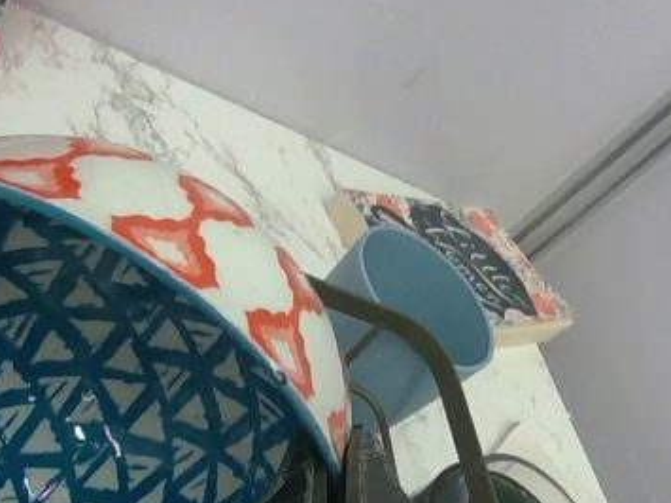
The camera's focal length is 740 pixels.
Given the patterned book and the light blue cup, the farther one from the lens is the patterned book.
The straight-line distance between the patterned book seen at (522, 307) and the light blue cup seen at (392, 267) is 23 cm.
